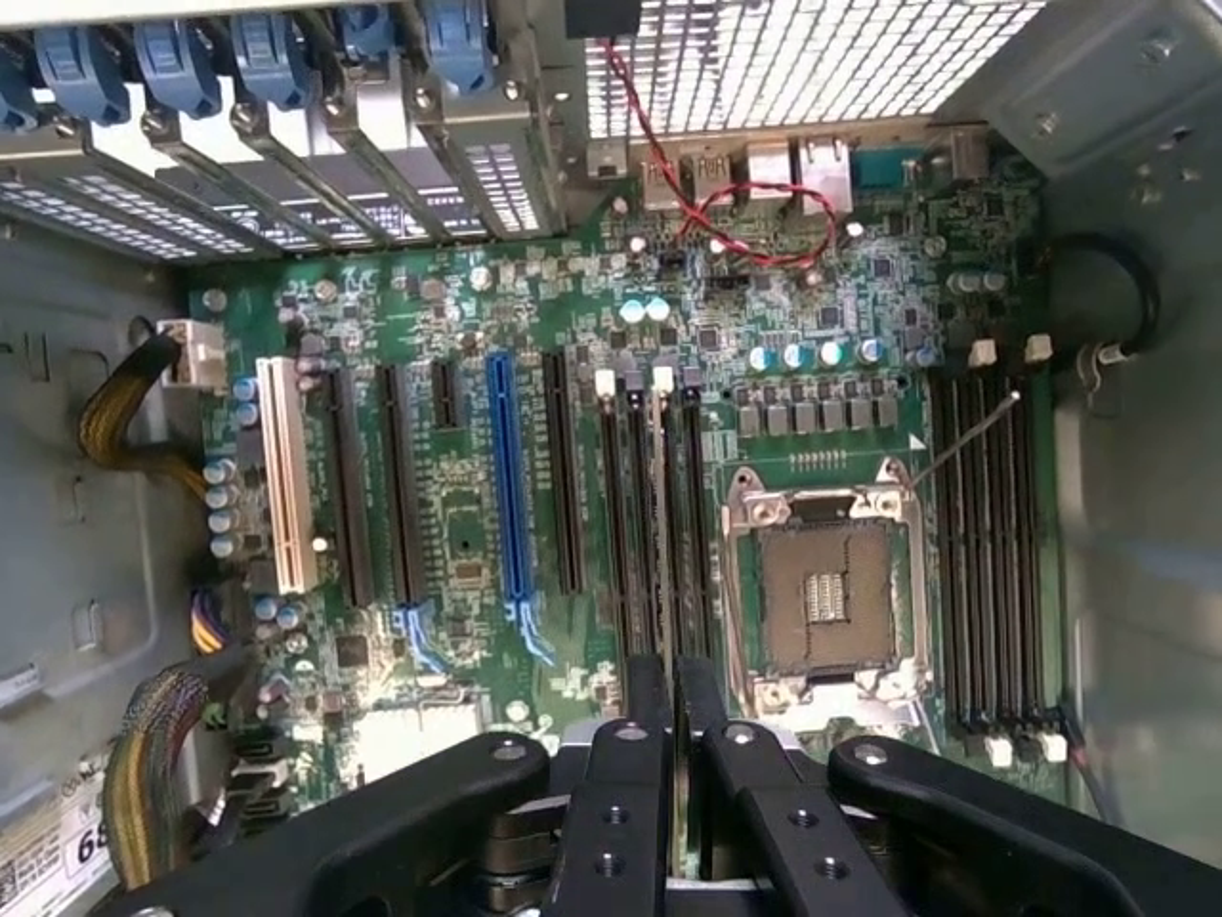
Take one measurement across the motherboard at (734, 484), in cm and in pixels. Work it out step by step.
Real size: about 32.0 cm
Edge pixels: (211, 508), (1050, 471)
Apparent size = sqrt((1050 - 211)^2 + (508 - 471)^2) = 840 px
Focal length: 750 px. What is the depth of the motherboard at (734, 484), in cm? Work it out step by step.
Depth = focal length * real size / apparent size = 750 * 32.0 / 840 = 28.6 cm
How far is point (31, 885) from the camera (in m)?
0.204
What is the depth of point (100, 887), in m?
0.228
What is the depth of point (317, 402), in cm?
28.5
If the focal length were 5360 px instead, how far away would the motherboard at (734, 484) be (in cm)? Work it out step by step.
Depth = focal length * real size / apparent size = 5360 * 32.0 / 840 = 204.2 cm
